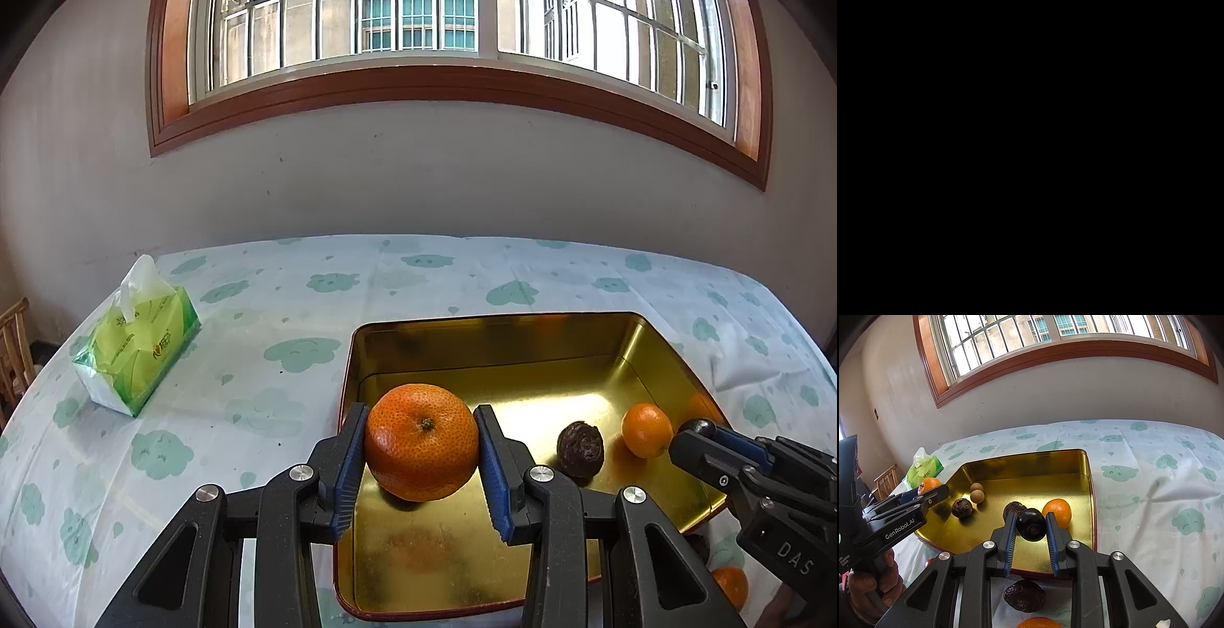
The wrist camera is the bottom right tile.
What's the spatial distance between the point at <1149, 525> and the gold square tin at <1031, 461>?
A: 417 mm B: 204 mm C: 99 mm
B: 204 mm
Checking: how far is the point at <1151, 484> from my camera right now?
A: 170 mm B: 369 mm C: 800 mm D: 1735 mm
A: 170 mm
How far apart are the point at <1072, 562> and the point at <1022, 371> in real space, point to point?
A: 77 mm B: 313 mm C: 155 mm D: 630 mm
D: 630 mm
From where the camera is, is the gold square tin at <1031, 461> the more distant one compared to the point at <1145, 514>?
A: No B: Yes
B: Yes
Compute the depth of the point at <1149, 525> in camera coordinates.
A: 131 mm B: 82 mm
A: 131 mm
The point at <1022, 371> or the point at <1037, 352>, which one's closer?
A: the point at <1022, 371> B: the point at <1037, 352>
B: the point at <1037, 352>
